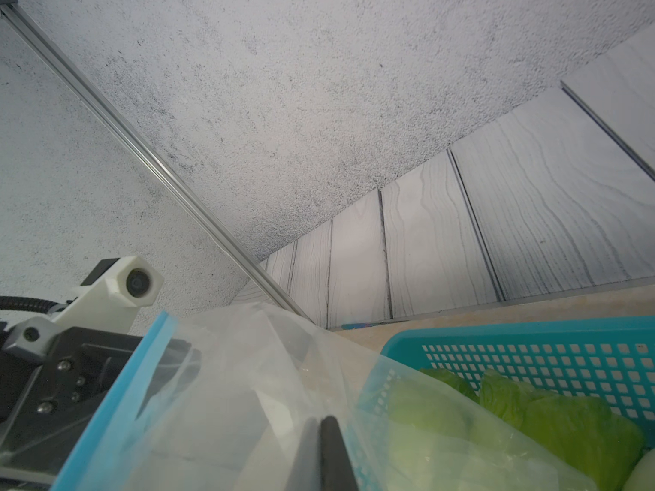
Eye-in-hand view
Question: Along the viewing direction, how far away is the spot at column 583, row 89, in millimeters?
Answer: roughly 319 mm

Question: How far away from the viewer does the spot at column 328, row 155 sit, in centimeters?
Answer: roughly 49.4 cm

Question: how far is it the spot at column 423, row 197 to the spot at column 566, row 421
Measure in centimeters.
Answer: roughly 31.0 cm

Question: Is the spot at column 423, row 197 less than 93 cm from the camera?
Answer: yes

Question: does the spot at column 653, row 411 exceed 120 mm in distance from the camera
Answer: yes

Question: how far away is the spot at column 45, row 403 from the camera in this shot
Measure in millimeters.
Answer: roughly 123 mm

